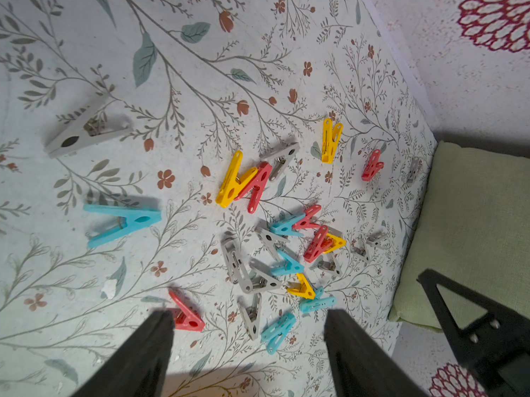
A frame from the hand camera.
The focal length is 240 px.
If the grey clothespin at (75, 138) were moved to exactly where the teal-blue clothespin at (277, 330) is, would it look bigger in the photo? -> No
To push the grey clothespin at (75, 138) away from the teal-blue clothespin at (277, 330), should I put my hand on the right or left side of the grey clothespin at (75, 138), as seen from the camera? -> Right
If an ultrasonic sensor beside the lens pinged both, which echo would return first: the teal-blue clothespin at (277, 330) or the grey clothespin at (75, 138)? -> The grey clothespin
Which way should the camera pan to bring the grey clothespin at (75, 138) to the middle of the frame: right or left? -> Left
